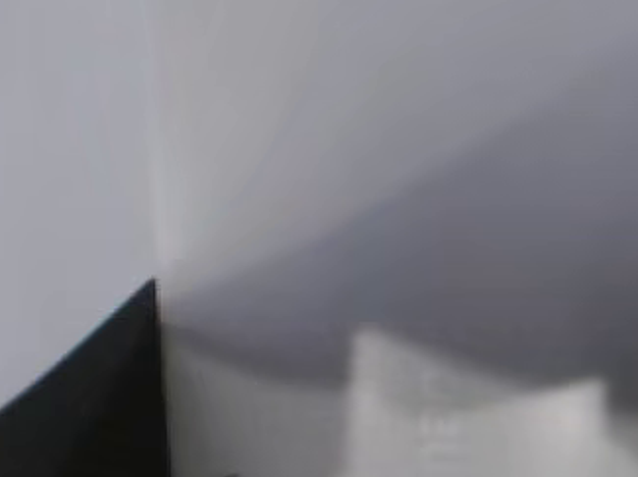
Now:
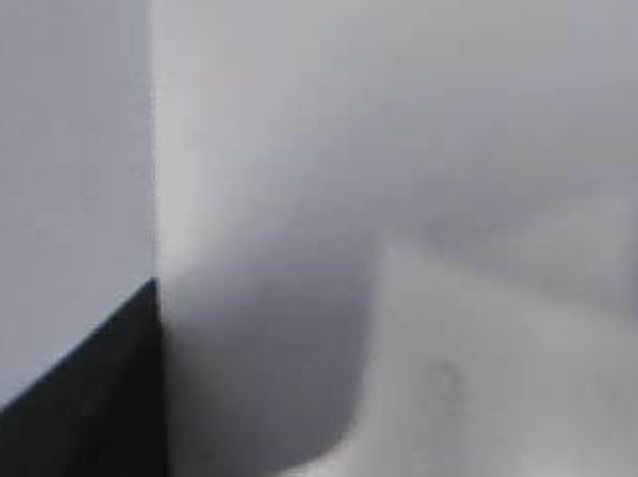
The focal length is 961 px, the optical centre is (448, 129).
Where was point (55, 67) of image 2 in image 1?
out of view
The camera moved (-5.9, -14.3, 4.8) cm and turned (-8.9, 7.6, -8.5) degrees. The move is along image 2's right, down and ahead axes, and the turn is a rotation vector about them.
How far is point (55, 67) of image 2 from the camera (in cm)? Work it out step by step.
In image 1: out of view, so can't triangulate
Depth by eye ~ 13.0 cm
